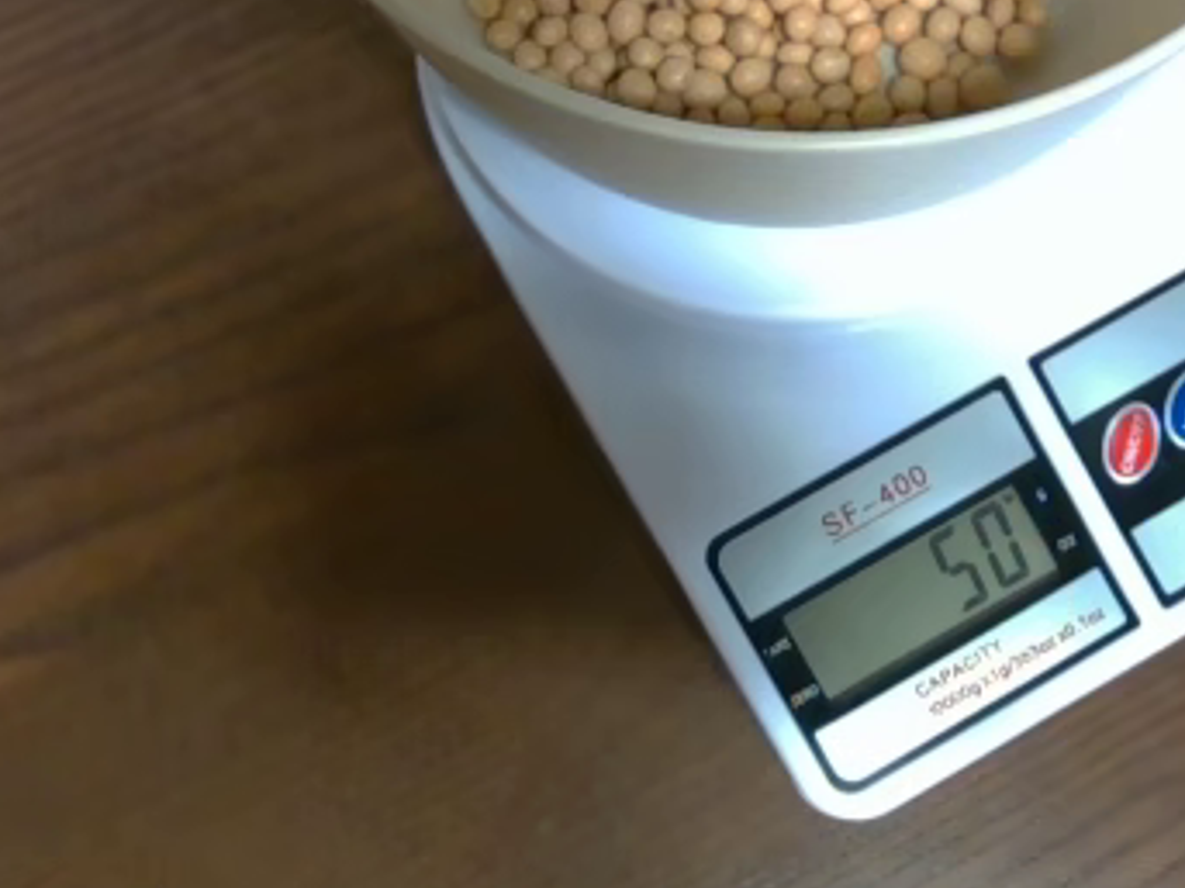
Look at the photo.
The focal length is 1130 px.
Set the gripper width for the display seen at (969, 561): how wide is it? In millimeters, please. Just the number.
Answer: 19
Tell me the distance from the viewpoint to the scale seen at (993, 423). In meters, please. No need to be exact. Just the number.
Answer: 0.21
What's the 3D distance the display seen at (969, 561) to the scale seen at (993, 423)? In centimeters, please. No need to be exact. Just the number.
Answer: 3
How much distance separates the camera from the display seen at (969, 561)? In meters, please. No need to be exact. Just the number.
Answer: 0.21
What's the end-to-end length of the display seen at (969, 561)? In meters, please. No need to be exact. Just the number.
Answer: 0.05
